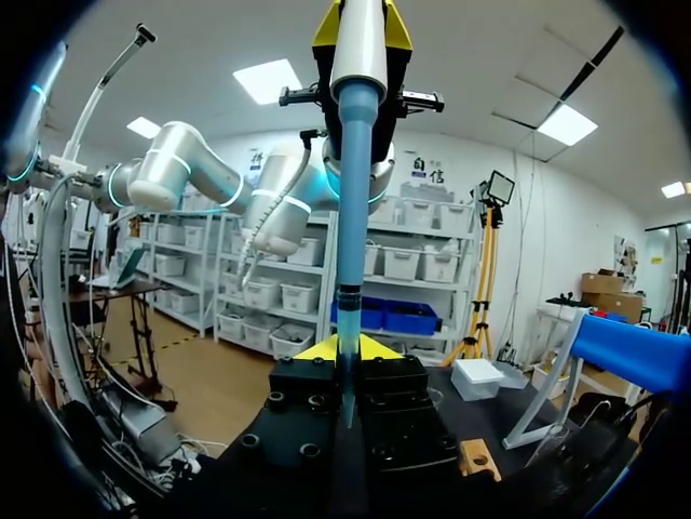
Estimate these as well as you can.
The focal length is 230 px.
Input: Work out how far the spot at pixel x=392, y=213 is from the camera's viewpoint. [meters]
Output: 1.79 m
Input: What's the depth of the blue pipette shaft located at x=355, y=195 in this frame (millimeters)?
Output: 75 mm
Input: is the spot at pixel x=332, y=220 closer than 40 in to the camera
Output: no
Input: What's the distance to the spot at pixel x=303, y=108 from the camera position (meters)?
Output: 2.15 m
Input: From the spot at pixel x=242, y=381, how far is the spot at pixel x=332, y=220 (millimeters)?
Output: 1515 mm
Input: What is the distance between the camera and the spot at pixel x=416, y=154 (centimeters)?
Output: 232 cm
